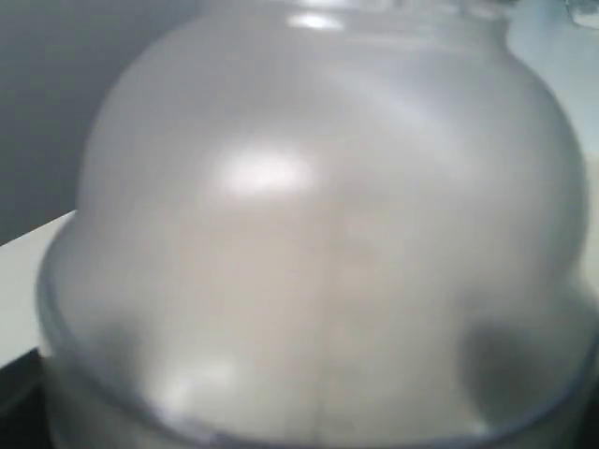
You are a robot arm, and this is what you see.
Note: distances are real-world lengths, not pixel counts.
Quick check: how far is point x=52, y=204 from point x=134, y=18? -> 377 millimeters
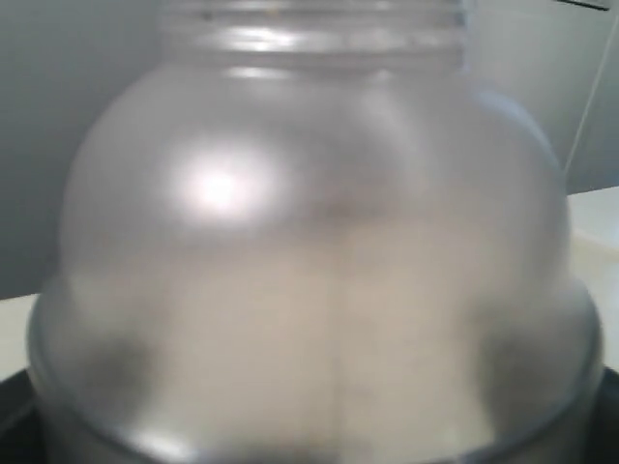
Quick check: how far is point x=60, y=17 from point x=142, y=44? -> 117 millimeters
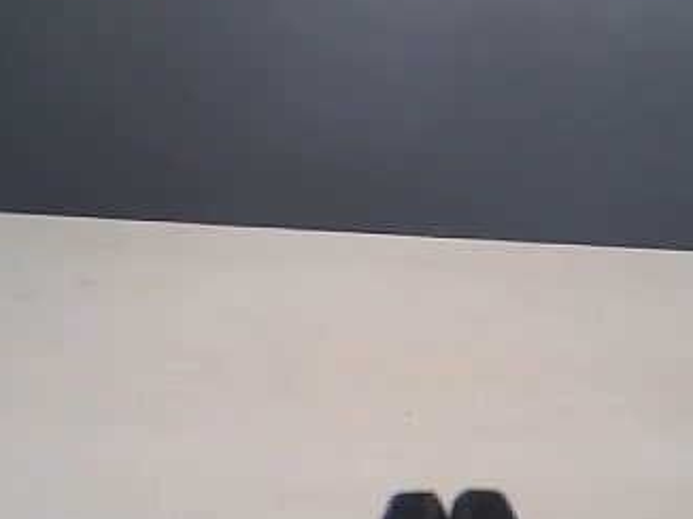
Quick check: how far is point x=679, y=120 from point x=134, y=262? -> 596 millimeters
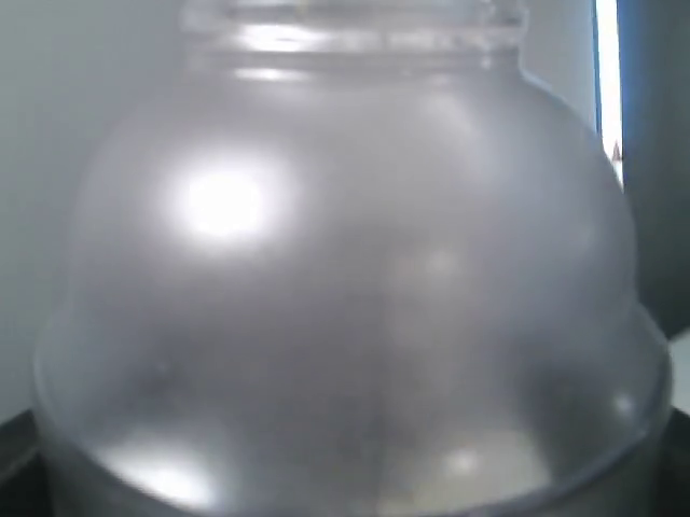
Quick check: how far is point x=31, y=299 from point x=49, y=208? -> 138 millimeters
